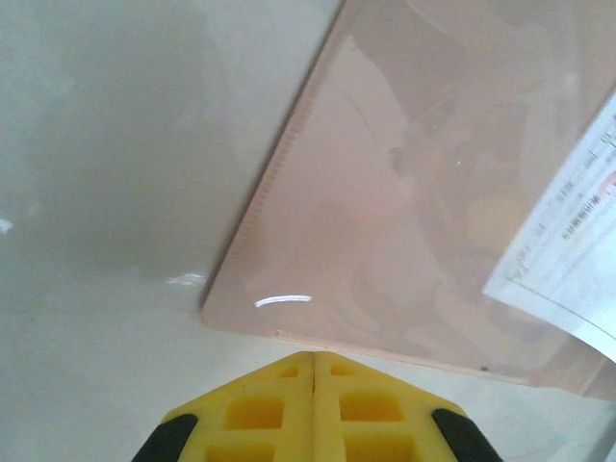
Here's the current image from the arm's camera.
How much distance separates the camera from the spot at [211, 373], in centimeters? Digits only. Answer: 12.7
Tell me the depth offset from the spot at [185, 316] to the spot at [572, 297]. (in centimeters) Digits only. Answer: 8.0
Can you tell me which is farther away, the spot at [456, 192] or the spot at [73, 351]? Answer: spot at [456, 192]
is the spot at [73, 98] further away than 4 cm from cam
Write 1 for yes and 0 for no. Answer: 1
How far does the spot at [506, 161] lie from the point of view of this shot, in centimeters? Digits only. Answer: 13.8
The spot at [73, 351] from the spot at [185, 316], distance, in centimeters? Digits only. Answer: 3.1
